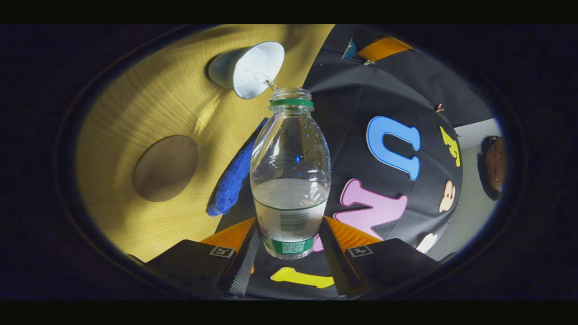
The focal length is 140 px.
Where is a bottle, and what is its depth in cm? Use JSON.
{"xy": [290, 157], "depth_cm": 9.0}
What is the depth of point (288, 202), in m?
0.096
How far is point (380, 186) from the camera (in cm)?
43.0
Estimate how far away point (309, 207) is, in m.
0.099
